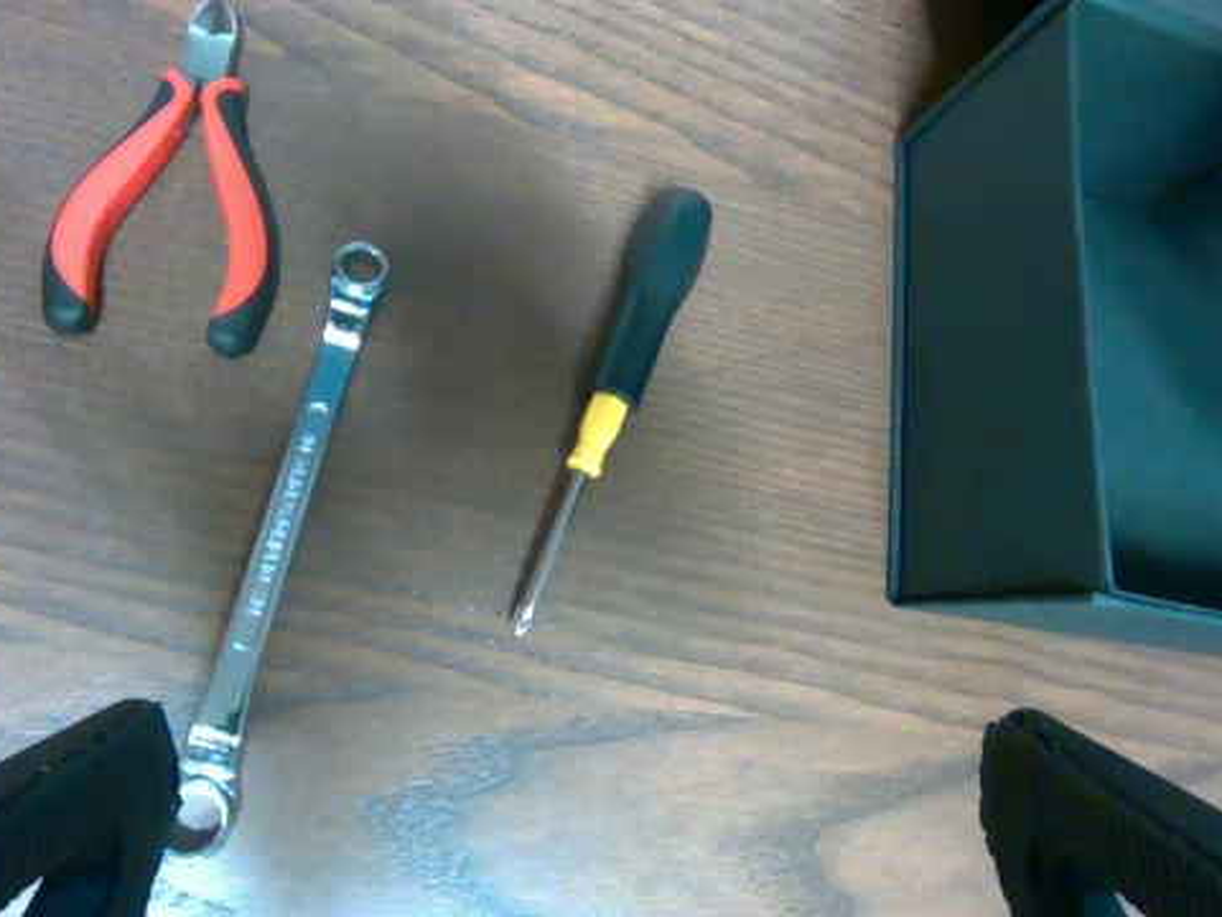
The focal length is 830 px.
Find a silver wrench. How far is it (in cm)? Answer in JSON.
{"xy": [210, 762], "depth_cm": 20.3}
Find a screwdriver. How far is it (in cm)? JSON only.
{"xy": [668, 243], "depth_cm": 25.8}
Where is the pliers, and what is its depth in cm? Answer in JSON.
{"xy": [108, 192], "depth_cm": 22.0}
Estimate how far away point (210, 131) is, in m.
0.231
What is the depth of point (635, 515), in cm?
25.4
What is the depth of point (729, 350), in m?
0.276
